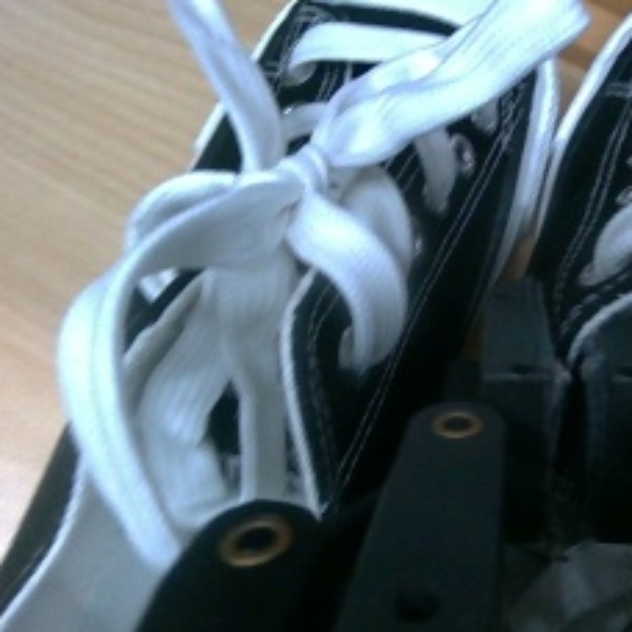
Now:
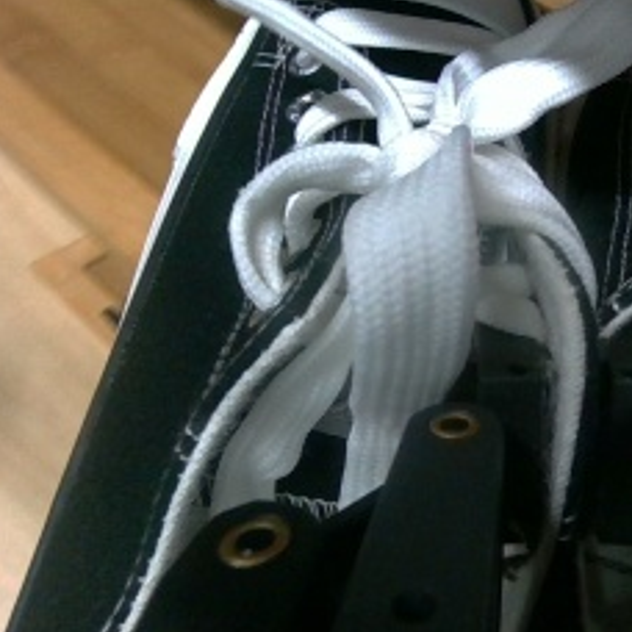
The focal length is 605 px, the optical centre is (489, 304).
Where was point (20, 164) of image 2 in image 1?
out of view
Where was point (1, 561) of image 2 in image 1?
out of view
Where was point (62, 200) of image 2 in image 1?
out of view
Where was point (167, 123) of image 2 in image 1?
out of view
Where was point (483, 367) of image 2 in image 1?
on the gripper
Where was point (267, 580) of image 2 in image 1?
on the gripper
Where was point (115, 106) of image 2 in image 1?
out of view
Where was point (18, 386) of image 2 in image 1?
out of view
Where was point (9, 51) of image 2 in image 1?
out of view
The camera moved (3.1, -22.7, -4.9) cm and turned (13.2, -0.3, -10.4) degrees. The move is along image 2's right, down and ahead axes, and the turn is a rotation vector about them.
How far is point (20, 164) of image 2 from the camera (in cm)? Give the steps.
In image 1: out of view, so can't triangulate
Depth by eye ≈ 17.4 cm
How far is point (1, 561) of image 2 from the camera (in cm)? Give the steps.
In image 1: out of view, so can't triangulate
Depth by eye ≈ 27.8 cm
